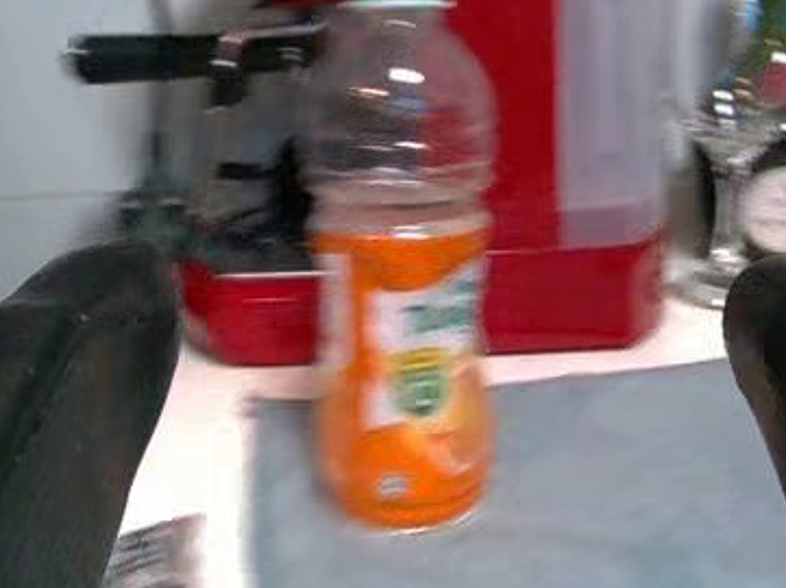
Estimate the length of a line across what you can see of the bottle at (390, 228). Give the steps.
Physical size ≈ 5.5 cm
Edges: (310, 228), (486, 228)
Size in pixels = 486 − 310 = 176 px
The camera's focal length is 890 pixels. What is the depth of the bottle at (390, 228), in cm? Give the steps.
Distance = focal length × physical size / size in pixels = 890 × 5.5 / 176 = 27.8 cm
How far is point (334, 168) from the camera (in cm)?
26.2
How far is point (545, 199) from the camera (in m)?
0.41
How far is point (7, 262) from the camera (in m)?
0.63
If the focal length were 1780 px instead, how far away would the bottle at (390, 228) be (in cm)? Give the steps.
Distance = focal length × physical size / size in pixels = 1780 × 5.5 / 176 = 55.6 cm
